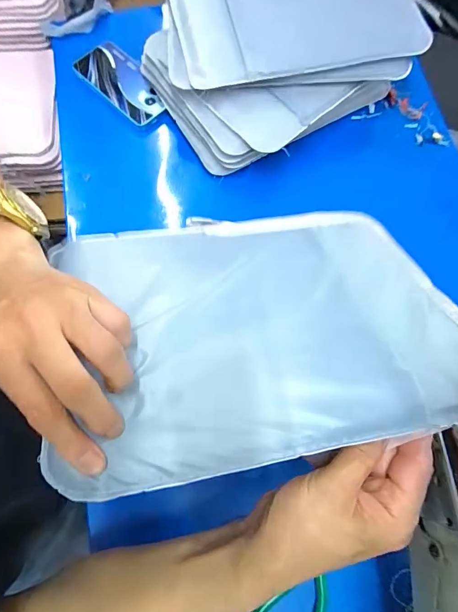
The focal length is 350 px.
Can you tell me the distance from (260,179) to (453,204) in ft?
0.884

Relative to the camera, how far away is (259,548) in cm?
19.9

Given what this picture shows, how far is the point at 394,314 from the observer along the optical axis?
0.882 feet

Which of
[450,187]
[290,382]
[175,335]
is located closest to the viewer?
[290,382]

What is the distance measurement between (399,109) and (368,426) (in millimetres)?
538

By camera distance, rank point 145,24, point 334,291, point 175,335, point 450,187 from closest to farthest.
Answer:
point 175,335 < point 334,291 < point 450,187 < point 145,24

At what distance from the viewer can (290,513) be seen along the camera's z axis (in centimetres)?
20.2

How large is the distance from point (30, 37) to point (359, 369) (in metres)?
0.779

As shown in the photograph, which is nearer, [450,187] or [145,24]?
[450,187]

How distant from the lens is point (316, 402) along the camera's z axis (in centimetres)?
22.0

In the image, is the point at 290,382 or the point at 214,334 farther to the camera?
the point at 214,334

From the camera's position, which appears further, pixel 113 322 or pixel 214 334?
pixel 214 334

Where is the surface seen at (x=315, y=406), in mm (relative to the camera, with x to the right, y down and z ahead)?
(54, 65, 219)

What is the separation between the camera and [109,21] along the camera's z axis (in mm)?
639

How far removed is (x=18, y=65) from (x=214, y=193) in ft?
1.568

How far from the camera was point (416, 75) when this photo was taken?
591 mm

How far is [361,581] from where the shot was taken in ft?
1.034

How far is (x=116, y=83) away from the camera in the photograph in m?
0.572

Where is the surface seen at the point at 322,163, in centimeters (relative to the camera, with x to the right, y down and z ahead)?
(13.3, -19.9, 56.6)

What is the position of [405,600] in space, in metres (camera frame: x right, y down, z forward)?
(0.165, 0.276, 0.306)

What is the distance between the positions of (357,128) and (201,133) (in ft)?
0.774

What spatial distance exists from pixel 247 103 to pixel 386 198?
9.42 inches

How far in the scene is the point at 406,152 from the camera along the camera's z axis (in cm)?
57.3
